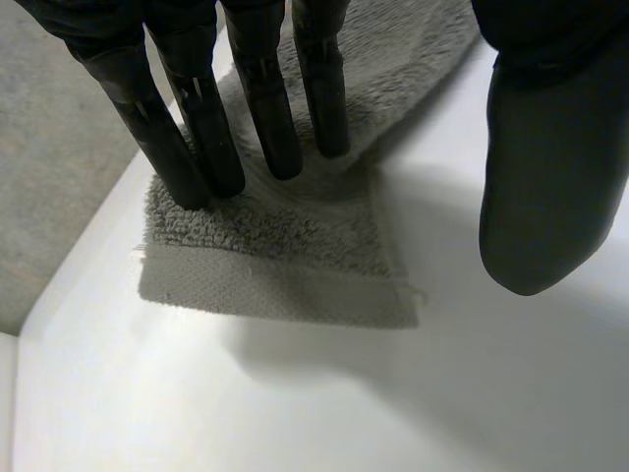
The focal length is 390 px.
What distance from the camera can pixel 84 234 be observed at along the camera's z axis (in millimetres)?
616

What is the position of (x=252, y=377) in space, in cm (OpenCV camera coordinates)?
(-3.5, 7.6, 21.3)

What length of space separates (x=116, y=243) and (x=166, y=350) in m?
0.261

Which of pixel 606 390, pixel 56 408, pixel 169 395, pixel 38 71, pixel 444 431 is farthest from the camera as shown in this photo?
pixel 38 71

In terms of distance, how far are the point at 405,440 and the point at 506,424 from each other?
3.8 centimetres

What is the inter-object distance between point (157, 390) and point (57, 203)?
469 millimetres

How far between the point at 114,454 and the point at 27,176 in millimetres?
480

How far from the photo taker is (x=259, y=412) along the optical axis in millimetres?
198

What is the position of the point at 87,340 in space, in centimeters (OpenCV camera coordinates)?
(-23.2, 10.3, 39.0)

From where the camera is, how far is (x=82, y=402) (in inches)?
13.11

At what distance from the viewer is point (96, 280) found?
0.461m

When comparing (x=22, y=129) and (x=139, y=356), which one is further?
(x=22, y=129)

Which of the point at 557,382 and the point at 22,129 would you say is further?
the point at 22,129

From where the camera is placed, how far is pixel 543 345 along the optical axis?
0.449ft

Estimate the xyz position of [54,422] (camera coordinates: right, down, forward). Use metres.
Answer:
(-0.240, 0.169, 0.352)

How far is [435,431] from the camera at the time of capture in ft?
0.472

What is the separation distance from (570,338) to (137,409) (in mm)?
270

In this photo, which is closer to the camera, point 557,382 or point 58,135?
point 557,382

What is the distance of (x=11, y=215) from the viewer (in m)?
0.565

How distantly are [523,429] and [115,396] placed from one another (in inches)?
11.38

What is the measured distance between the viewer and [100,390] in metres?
0.320

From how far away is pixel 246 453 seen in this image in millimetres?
192

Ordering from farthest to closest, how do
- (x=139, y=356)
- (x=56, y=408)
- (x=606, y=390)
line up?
(x=56, y=408), (x=139, y=356), (x=606, y=390)
